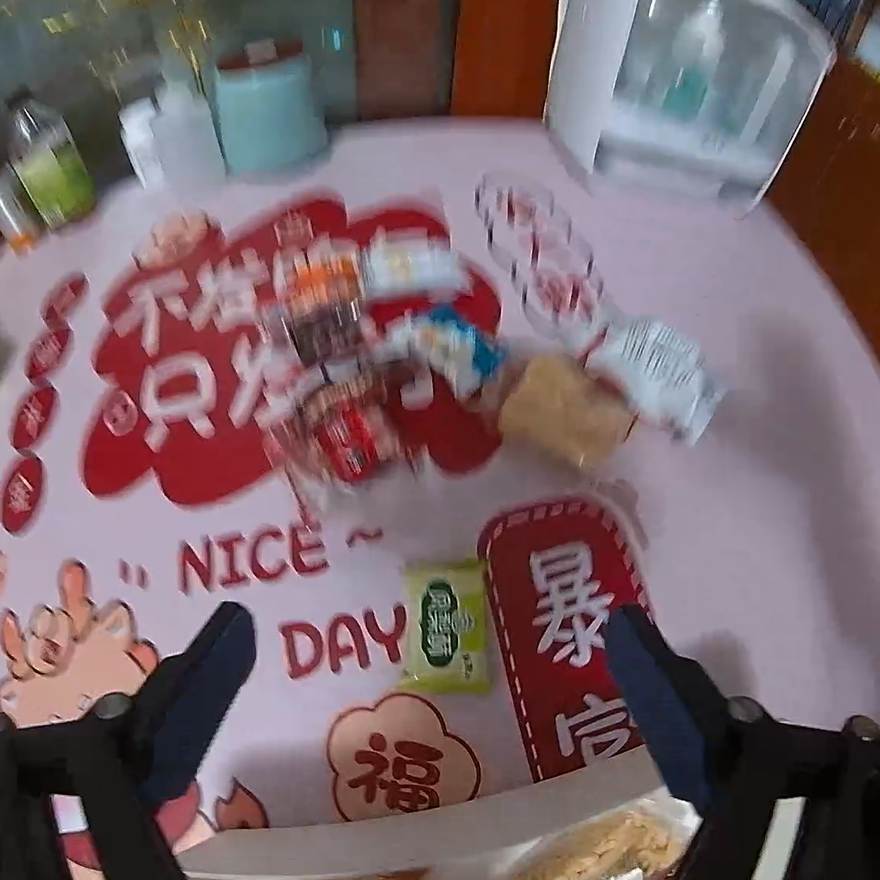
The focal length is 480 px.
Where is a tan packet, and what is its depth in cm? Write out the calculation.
Position in the image: (562, 410)
Opposite edges: (513, 380), (612, 453)
Apparent span = sqrt((612 - 513)^2 + (453 - 380)^2) = 123 px
Real span ≈ 7.4 cm
Distance from the camera = focal length * real span / apparent span = 480 * 7.4 / 123 = 28.9 cm
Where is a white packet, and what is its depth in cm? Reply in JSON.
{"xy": [655, 374], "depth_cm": 28.0}
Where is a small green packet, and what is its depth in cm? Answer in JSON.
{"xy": [445, 624], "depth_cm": 23.3}
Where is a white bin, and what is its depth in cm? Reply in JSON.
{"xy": [395, 847], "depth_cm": 15.4}
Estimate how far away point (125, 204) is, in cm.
38.9
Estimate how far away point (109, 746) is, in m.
0.057
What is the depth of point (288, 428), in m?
0.290
